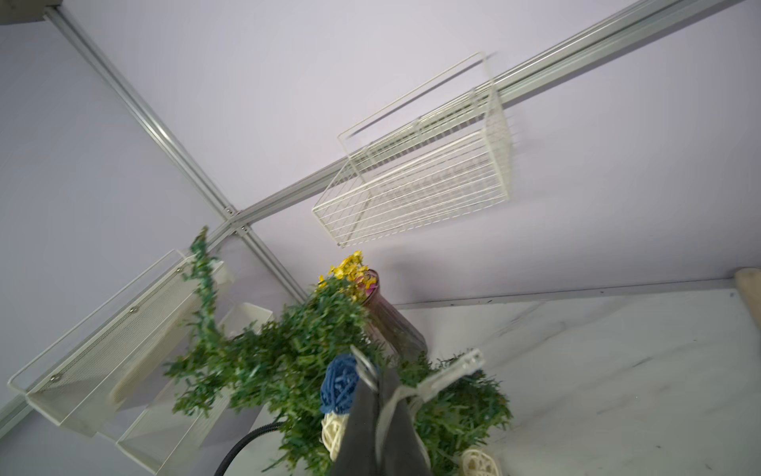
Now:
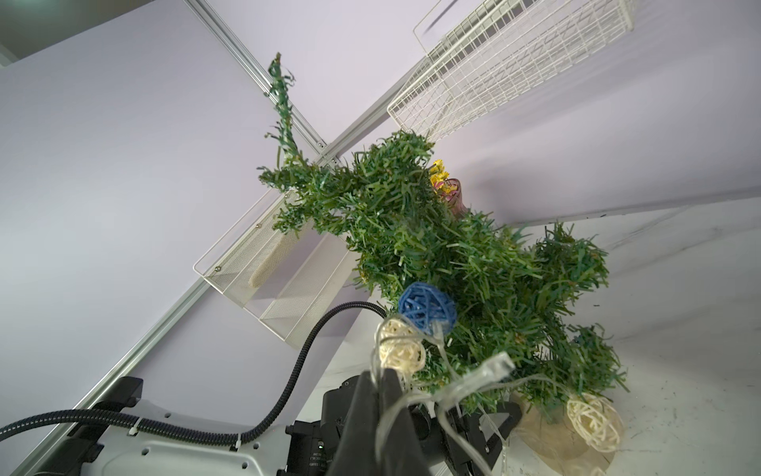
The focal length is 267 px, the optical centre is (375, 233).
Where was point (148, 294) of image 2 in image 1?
out of view
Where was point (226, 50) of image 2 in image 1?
[115, 98]
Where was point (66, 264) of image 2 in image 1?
out of view
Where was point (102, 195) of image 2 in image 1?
out of view
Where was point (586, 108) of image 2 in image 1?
[475, 220]
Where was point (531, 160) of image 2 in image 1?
[436, 252]
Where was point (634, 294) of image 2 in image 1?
[519, 380]
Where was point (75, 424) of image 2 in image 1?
moved
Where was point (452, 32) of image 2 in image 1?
[373, 145]
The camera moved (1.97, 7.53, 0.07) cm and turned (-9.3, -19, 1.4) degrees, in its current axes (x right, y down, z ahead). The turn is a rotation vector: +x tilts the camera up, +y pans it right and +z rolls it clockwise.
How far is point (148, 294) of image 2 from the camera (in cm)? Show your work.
Same point in image 1: out of view, so can't triangulate
Estimated depth: about 60.5 cm
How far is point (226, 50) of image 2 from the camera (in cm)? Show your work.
Same point in image 1: (115, 98)
Lens distortion: small, but non-square pixels can throw off triangulation
Estimated depth: about 74.3 cm
